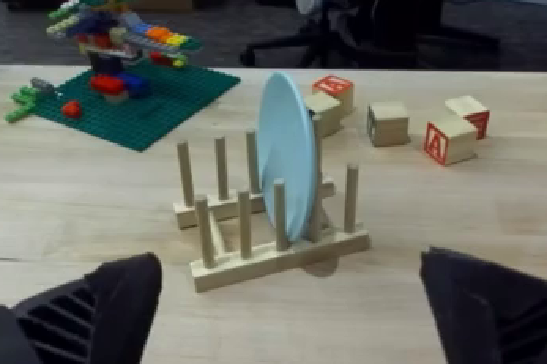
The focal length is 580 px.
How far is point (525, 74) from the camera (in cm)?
62.0
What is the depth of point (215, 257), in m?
0.392
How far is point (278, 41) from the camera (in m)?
2.637
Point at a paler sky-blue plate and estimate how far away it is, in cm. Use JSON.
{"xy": [287, 156], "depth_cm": 37.6}
